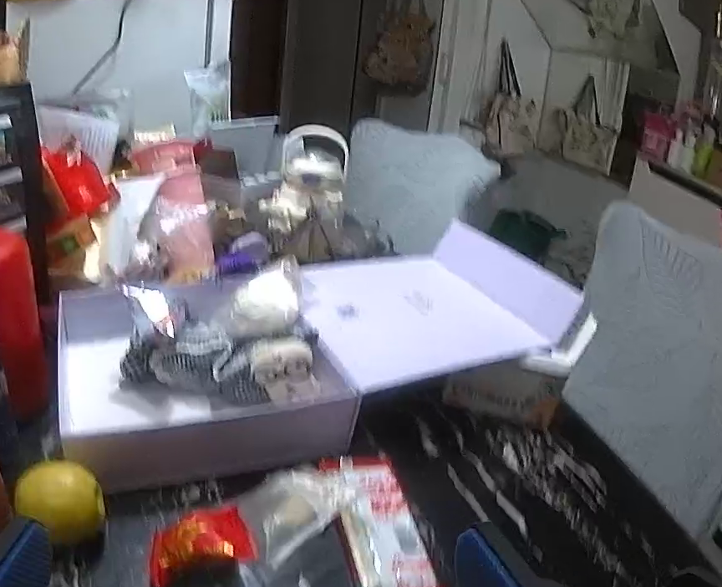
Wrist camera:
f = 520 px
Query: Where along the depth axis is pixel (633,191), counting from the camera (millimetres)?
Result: approximately 1741 mm
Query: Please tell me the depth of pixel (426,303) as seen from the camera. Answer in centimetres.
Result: approximately 52.9 cm
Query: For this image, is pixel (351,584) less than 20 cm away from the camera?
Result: no
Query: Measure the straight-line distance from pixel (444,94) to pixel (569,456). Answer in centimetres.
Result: approximately 194.8 cm
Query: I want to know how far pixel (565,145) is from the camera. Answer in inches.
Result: approximately 97.5 in
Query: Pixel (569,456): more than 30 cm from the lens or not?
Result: yes
